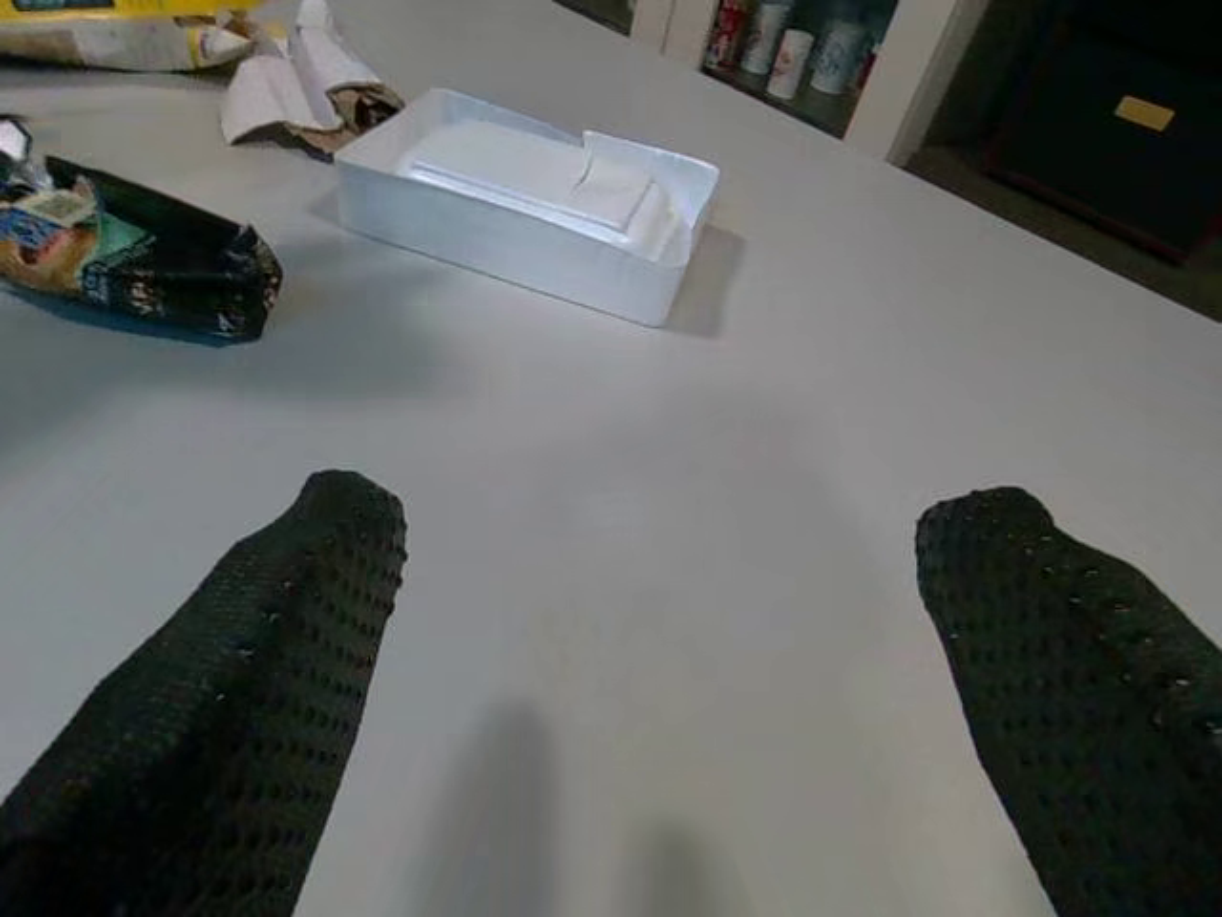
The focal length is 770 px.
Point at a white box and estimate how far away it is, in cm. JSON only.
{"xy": [592, 218], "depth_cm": 31.8}
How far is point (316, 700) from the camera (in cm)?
7.3
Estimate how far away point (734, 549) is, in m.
0.24
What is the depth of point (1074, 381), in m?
0.37
